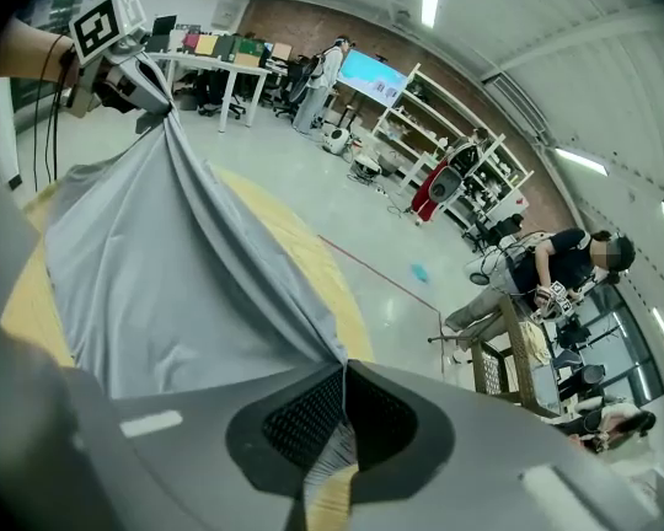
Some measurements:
**Question:** Which one is deeper in the image, the point at (342,268) or the point at (381,184)?
**Answer:** the point at (381,184)

**Question:** Quick one: the point at (326,106) or the point at (316,148), which is farther out from the camera?
**Answer:** the point at (326,106)

**Question:** am i right that the point at (475,336) is further from camera than the point at (456,232)
Answer yes or no.
**Answer:** no

**Question:** what is distance of the point at (267,199) to the camera
Write numbers in words.
**Answer:** twenty-seven centimetres

